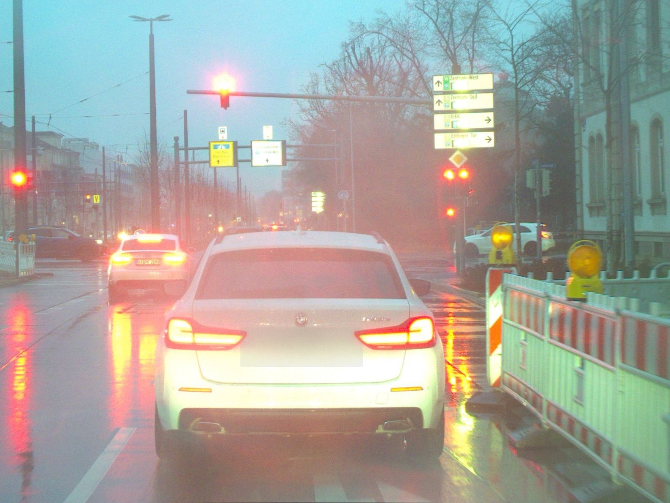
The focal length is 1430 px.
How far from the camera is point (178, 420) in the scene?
7.94 metres

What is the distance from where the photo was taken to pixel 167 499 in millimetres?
7861

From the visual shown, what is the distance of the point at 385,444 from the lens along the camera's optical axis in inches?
313

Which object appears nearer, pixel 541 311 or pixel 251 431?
pixel 251 431

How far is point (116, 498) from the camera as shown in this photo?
312 inches

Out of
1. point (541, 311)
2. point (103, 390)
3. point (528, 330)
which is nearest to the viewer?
point (103, 390)

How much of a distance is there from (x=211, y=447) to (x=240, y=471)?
0.69 feet

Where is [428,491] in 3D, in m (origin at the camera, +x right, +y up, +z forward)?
(0.52, -1.32, 7.96)

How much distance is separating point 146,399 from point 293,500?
98 cm

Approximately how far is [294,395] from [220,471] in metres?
0.59

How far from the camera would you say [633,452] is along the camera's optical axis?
7630 millimetres

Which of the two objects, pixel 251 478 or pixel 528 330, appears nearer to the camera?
pixel 251 478

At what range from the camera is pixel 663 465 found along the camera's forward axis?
7094 millimetres

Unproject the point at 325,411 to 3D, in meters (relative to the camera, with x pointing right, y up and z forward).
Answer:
(-0.06, -0.88, 7.96)

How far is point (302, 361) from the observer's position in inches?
315

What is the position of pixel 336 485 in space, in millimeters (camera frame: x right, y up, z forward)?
(6, -1290, 7980)

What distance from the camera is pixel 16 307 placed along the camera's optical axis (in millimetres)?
7791

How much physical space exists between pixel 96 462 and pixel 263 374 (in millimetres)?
1037

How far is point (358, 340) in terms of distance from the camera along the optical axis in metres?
8.02

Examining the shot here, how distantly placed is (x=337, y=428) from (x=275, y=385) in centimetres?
42

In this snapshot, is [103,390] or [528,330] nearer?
[103,390]

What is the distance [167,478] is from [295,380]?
89 cm

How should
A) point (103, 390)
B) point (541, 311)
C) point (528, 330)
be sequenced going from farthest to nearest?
point (528, 330), point (541, 311), point (103, 390)
